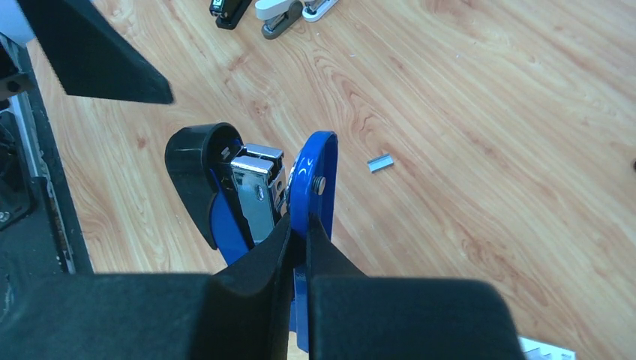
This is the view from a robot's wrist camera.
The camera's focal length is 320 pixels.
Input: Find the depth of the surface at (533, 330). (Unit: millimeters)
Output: roughly 272 millimetres
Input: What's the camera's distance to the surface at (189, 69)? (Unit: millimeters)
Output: roughly 465 millimetres
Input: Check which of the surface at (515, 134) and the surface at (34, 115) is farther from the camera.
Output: the surface at (34, 115)
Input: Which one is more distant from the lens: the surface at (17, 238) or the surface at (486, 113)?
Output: the surface at (17, 238)
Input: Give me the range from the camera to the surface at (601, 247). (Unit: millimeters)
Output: roughly 284 millimetres
